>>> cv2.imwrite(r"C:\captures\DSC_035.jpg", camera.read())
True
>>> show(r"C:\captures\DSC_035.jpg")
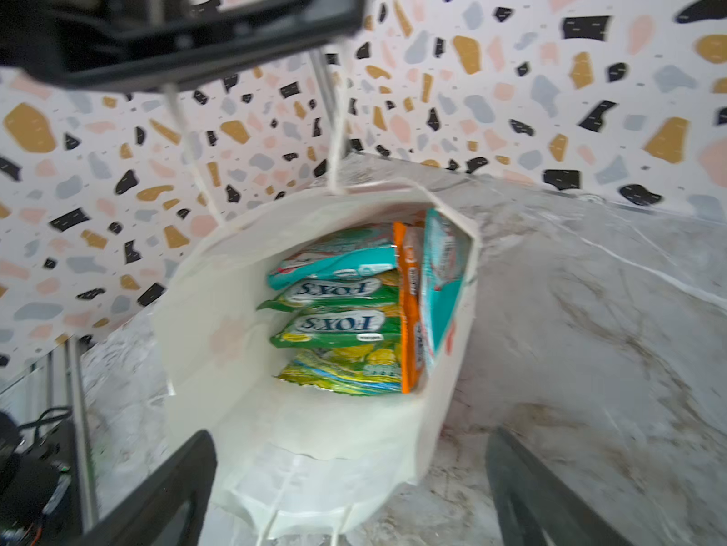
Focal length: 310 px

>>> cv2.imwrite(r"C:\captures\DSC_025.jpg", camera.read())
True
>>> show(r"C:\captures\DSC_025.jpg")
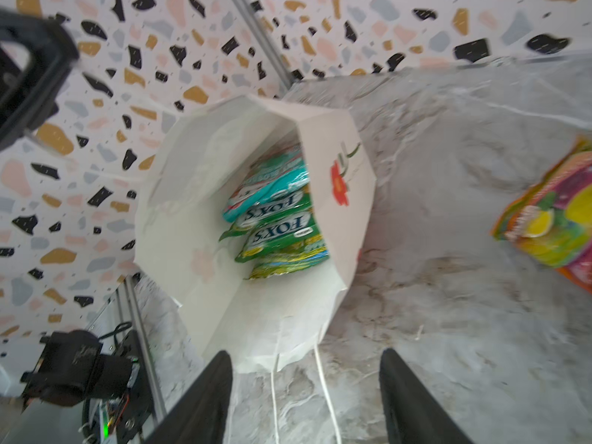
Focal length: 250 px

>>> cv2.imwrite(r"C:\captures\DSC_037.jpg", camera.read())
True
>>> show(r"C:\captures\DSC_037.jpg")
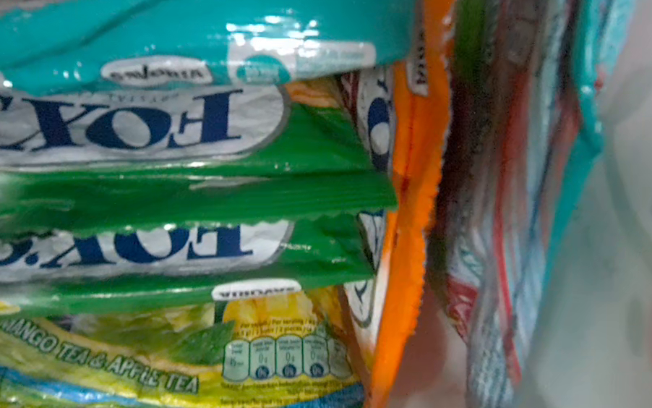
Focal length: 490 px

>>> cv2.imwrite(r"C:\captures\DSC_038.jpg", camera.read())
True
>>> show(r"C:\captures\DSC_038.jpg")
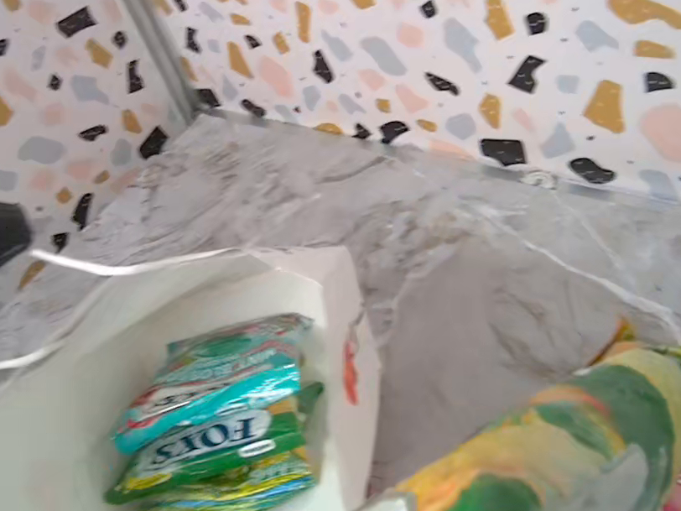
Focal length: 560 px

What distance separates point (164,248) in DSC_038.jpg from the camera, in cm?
70.8 centimeters
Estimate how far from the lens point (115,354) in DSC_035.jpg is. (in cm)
50.6 centimeters
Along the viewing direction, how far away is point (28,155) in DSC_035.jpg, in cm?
46.1 centimeters
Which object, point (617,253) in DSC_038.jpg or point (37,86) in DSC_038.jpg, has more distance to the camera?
Point (37,86) in DSC_038.jpg
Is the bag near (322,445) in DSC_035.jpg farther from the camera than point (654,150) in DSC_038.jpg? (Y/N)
N
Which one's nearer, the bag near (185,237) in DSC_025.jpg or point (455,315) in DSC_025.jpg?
Point (455,315) in DSC_025.jpg
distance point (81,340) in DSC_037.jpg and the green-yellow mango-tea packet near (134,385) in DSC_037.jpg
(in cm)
2.0 centimeters
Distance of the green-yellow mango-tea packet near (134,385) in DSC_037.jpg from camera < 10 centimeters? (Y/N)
N
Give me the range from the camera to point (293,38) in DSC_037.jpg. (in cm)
9.4 centimeters
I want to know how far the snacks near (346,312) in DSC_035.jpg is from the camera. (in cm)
29.1 centimeters
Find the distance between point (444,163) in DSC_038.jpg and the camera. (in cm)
67.7 centimeters
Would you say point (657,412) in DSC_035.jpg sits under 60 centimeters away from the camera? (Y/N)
Y
